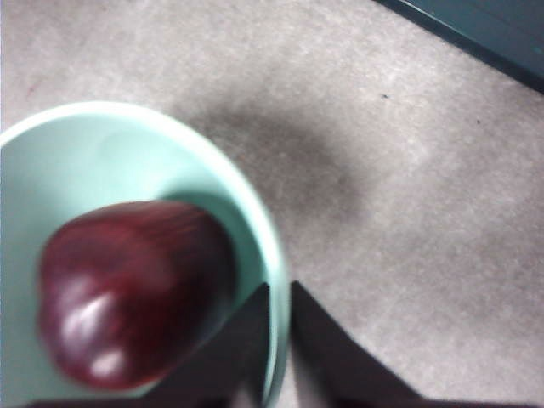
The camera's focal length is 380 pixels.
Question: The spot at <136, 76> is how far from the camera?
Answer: Approximately 6.7in.

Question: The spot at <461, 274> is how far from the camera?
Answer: Approximately 5.5in.

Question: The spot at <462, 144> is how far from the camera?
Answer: Approximately 5.5in.

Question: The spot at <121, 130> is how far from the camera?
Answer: Approximately 5.1in.

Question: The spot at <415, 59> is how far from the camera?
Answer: Approximately 5.7in.

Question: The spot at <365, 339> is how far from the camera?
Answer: Approximately 5.8in.

